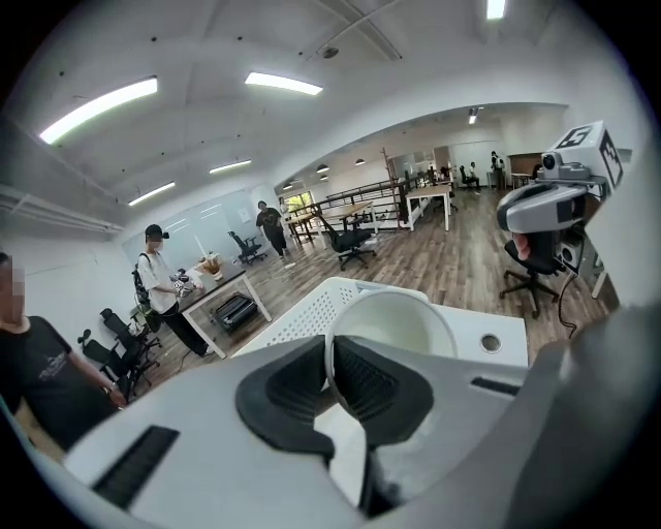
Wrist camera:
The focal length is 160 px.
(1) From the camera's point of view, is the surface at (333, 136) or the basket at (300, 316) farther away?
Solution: the surface at (333, 136)
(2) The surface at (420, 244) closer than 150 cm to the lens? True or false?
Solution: false
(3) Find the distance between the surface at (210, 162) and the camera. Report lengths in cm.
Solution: 362.1 cm
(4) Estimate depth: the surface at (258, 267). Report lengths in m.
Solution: 3.961 m
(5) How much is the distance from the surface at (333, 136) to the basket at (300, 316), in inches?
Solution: 166.6 in
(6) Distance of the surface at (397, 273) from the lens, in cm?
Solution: 197.6 cm
